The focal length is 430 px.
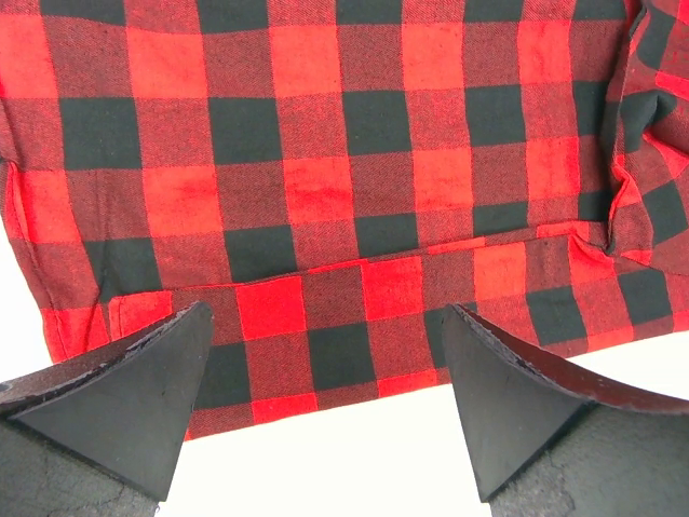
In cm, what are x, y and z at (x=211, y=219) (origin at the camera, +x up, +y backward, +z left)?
(2.3, -25.3, 8.0)

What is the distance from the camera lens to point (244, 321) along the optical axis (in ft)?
0.85

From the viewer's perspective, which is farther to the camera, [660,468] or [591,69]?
[591,69]

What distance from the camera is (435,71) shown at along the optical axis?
27.4 cm

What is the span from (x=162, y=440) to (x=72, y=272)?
169mm

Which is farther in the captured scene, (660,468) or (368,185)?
(368,185)

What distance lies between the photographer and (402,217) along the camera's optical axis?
278mm

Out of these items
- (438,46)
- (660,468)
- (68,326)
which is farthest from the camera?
(438,46)

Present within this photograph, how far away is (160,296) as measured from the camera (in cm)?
24.7

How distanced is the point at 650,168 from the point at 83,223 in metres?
0.37

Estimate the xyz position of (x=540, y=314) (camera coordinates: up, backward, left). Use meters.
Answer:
(-0.039, -0.296, -0.137)

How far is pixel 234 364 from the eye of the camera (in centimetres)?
25.8

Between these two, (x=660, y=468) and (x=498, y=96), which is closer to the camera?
(x=660, y=468)

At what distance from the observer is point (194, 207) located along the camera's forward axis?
250 mm

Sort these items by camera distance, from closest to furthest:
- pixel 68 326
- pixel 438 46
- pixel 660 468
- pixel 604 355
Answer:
pixel 660 468
pixel 68 326
pixel 438 46
pixel 604 355

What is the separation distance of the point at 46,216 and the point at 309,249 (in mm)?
147

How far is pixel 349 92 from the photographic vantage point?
264mm

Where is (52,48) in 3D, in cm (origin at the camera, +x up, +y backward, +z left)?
(11.3, -22.6, 15.7)

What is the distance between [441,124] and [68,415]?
0.849ft

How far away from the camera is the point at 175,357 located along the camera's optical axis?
11.7cm

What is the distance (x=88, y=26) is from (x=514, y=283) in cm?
30.1

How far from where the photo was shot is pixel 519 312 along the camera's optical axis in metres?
0.29

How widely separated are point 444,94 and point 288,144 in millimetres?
107
